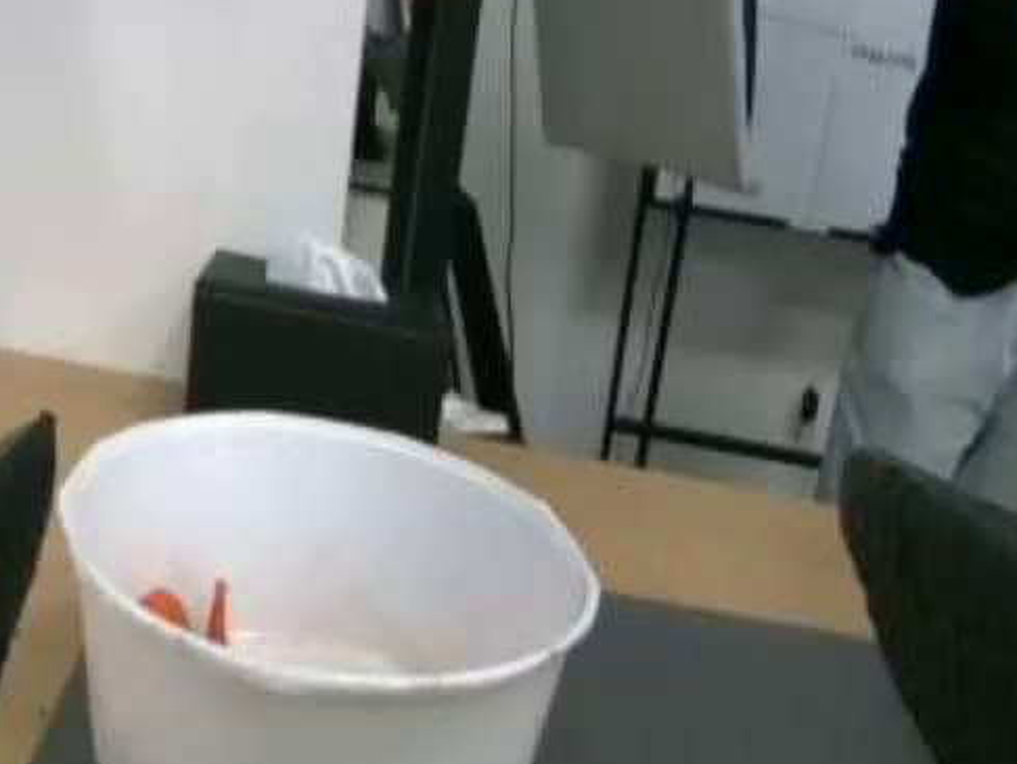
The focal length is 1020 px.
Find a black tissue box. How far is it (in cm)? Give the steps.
Pixel: (314, 348)
Endpoints: (191, 329), (448, 361)
Apparent size = sqrt((448 - 191)**2 + (361 - 329)**2) = 259 px
Real size ~ 19.9 cm
Distance = focal length * real size / apparent size = 1020 * 19.9 / 259 = 78.4 cm
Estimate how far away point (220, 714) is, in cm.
35.8
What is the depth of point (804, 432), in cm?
299.3
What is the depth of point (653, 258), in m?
2.843
